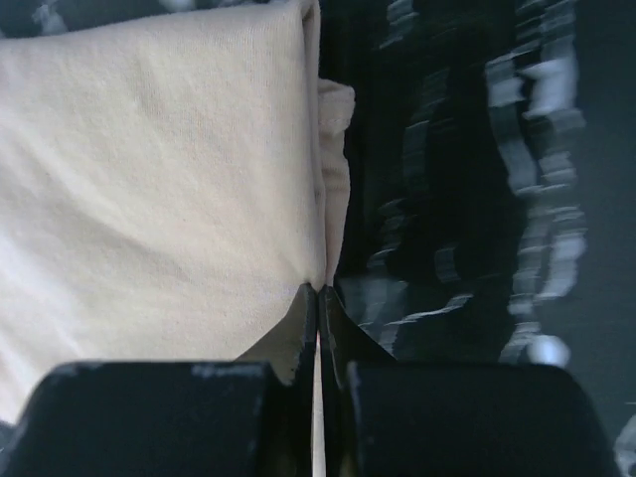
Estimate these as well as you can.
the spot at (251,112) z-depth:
0.125 m
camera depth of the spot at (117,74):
0.134 m
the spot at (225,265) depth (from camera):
0.155 m
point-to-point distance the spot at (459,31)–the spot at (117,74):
0.113 m
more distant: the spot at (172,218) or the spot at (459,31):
the spot at (172,218)
